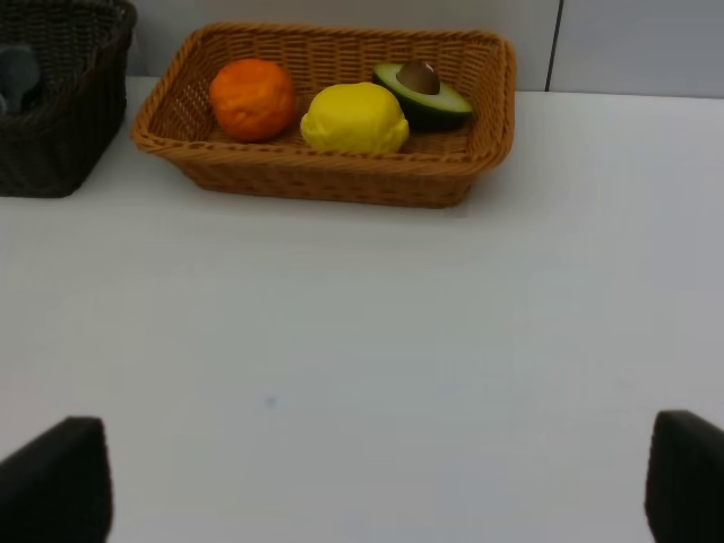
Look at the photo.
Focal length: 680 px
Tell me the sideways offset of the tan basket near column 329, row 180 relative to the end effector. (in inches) Left: 1 inch.
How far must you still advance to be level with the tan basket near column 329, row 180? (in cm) About 42 centimeters.
